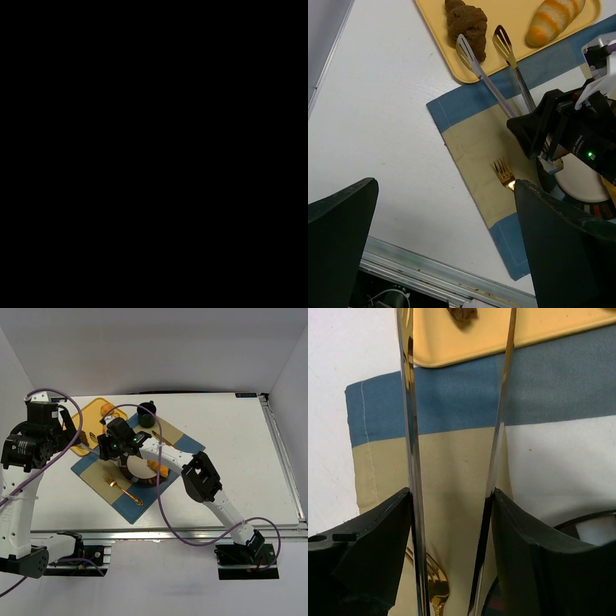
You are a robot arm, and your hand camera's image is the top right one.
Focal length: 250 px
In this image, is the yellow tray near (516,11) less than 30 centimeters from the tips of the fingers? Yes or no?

No.

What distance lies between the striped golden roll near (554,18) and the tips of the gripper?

Approximately 42.4 centimeters.

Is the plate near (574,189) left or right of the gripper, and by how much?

Right by 22.6 centimeters.

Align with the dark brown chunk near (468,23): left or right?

Right.

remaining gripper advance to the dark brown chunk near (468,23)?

Approximately 35.5 centimeters.

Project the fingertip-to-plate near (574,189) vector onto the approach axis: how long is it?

Approximately 16.6 centimeters.

